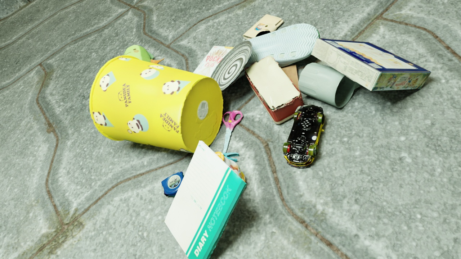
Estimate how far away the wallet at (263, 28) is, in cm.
105.6
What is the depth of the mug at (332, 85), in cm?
78.1
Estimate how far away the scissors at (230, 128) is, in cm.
83.0
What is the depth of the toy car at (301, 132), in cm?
72.4
